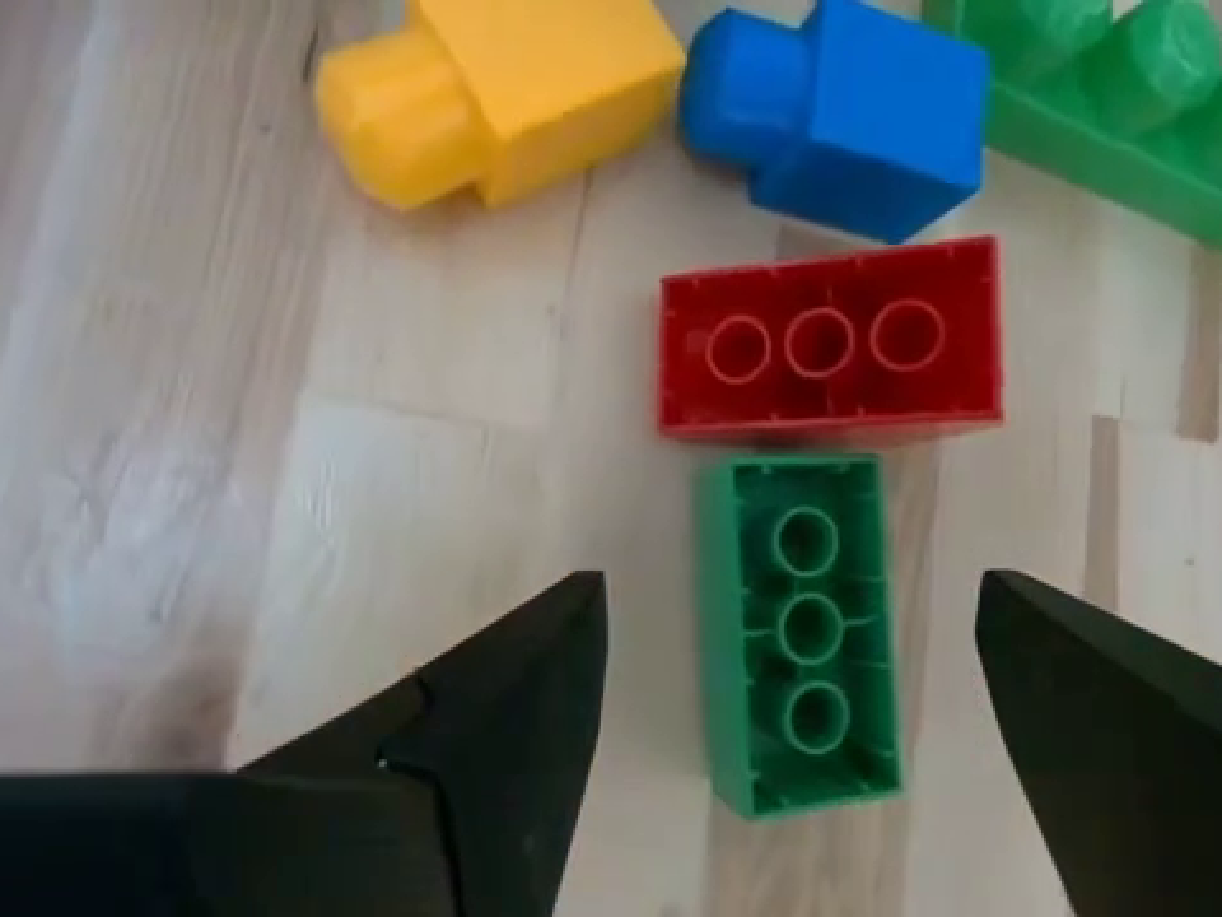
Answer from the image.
Q: Which of these is closer to the viewer: the long green brick near x=1172, y=128 or the blue brick near x=841, y=110?
A: the blue brick
Q: Determine whether the small green brick near x=800, y=666 is narrower than 1.6 centimetres.
A: no
Q: From the camera's point of view, is the yellow brick near x=502, y=100 or the small green brick near x=800, y=666 farther away?
A: the small green brick
